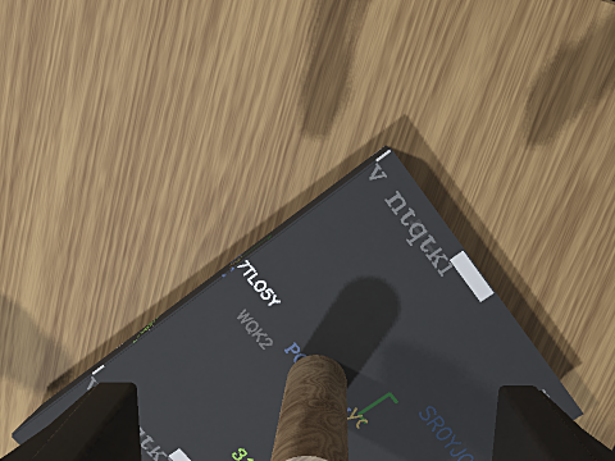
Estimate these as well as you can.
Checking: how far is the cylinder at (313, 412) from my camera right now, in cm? 18.4 cm
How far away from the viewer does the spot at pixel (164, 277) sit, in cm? 25.3 cm
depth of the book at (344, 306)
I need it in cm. 22.3 cm
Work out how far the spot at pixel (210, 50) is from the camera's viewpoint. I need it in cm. 22.7 cm
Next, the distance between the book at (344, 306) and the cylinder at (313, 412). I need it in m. 0.053 m
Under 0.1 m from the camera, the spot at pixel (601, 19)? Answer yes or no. No
